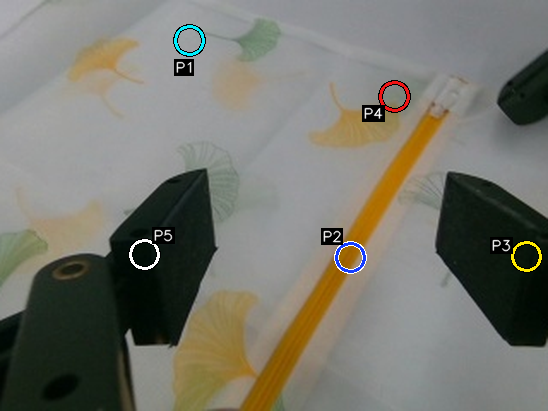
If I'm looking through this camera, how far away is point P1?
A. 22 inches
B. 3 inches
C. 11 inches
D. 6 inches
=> C. 11 inches
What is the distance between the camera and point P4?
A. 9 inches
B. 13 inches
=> A. 9 inches
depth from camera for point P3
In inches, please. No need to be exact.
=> 3 inches
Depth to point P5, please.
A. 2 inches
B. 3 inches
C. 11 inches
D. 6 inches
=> B. 3 inches
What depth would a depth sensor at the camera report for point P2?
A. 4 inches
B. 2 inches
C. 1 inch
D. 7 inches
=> D. 7 inches
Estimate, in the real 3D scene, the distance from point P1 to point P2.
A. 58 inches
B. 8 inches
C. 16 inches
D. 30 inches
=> B. 8 inches
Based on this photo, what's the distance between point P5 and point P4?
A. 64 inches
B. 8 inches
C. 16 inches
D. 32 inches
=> B. 8 inches
